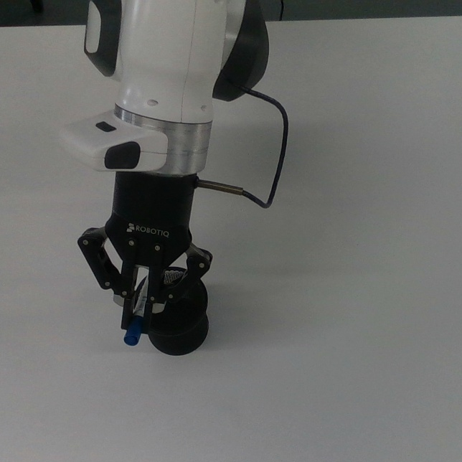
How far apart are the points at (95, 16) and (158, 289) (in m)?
0.26
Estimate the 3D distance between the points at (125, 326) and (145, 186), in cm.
16.2
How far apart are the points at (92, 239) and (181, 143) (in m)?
0.14
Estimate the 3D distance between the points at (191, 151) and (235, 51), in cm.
13.0
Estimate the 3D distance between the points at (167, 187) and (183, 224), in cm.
4.6
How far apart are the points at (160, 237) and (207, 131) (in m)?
0.11
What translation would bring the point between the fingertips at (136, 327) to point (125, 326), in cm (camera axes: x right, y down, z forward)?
-0.9, -0.2, -1.2
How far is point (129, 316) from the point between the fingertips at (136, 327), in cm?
1.6
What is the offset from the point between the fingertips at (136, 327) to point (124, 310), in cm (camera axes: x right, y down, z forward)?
-0.9, -1.9, -1.9
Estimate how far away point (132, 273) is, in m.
0.63
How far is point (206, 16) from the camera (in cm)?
51.9
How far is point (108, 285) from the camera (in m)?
0.64
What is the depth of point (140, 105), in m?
0.54
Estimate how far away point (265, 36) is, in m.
0.65
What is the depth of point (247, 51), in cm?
63.2
